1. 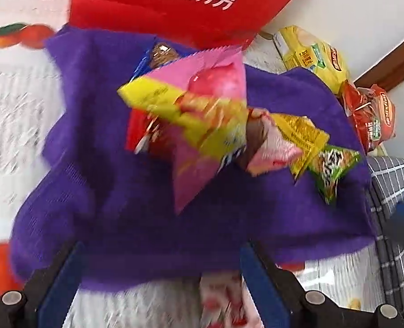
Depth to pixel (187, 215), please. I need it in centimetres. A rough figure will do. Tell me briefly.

I'd estimate 22 cm.

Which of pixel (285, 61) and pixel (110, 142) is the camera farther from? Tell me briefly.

Pixel (285, 61) is farther.

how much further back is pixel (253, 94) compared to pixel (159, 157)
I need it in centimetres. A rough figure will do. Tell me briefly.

Something like 9 cm.

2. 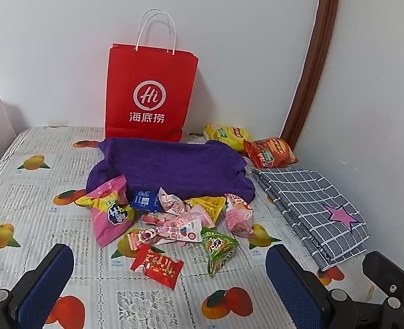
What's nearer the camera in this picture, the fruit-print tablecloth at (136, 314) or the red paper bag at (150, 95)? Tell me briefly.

Should be the fruit-print tablecloth.

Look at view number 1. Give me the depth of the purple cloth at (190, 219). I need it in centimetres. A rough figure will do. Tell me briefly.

It's about 22 cm away.

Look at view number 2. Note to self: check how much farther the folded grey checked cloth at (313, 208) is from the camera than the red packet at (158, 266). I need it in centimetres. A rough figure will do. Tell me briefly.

Just about 23 cm.

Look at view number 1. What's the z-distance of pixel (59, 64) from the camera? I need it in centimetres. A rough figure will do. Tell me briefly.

About 22 cm.

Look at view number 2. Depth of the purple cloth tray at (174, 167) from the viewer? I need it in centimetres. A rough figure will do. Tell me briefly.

About 58 cm.

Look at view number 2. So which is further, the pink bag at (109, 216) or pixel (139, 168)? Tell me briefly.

Pixel (139, 168) sits farther back.

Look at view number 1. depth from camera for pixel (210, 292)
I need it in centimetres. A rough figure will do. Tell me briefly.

Looks like 19 cm.

